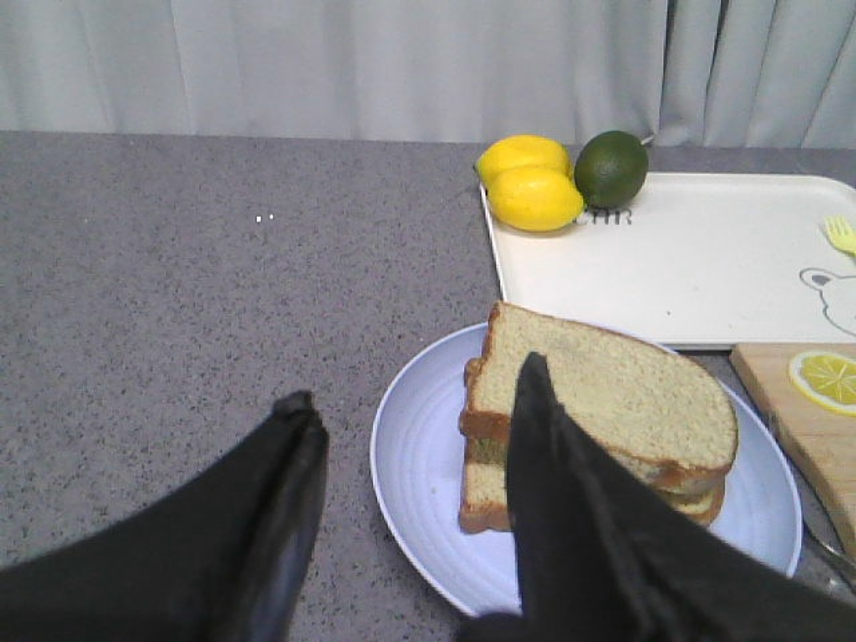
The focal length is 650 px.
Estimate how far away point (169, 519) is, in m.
0.074
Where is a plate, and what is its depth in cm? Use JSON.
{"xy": [417, 442], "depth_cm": 38.4}
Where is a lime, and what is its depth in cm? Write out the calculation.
Location: (610, 173)
Edge pixels: (593, 138), (629, 199)
Span in pixels = sqrt((629 - 593)**2 + (199 - 138)**2) = 71 px
True span ~ 6.7 cm
Distance = focal length * true span / span in pixels = 650 * 6.7 / 71 = 61.3 cm
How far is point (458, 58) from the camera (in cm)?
69.4
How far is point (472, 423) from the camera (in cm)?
32.7
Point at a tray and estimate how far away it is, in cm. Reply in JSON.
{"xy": [714, 261], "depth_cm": 56.5}
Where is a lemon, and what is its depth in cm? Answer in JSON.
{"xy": [821, 375], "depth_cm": 42.9}
